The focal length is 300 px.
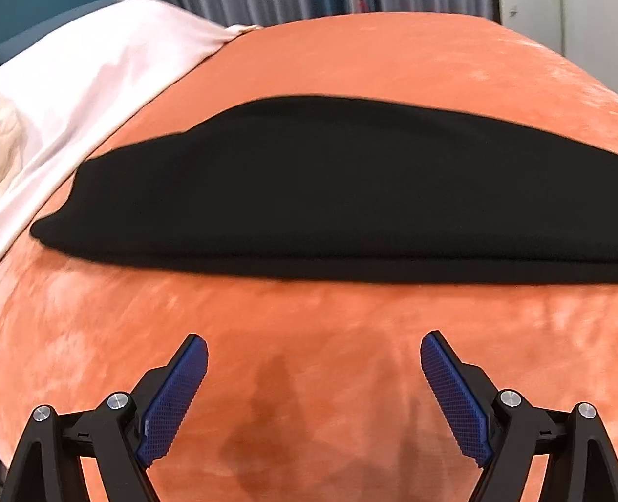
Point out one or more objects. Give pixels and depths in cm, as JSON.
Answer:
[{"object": "white sheet", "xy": [84, 90], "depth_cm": 48.5}, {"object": "orange velvety bed cover", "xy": [314, 417], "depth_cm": 12.2}, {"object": "folded black pants", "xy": [338, 202], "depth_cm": 19.8}]

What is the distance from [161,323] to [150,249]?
2.33 inches

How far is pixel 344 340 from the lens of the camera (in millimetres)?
146

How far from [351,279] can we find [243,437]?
0.335 feet

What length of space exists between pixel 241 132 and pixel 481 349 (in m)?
0.280

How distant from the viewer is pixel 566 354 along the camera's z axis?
0.105 metres

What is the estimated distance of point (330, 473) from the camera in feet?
0.338

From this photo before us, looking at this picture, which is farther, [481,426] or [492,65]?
[492,65]

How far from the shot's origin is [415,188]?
0.642 feet

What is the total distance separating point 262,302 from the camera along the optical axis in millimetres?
172

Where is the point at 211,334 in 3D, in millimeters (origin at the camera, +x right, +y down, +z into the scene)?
(-56, 48, 163)

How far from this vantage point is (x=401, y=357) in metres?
0.133

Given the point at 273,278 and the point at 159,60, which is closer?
the point at 273,278

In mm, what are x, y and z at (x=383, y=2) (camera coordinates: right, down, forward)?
(440, -1517, 1337)

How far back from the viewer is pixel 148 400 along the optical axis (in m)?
0.069

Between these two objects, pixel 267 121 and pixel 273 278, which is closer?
pixel 273 278

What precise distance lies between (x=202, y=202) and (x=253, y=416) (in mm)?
165

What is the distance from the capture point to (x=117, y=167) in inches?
12.21
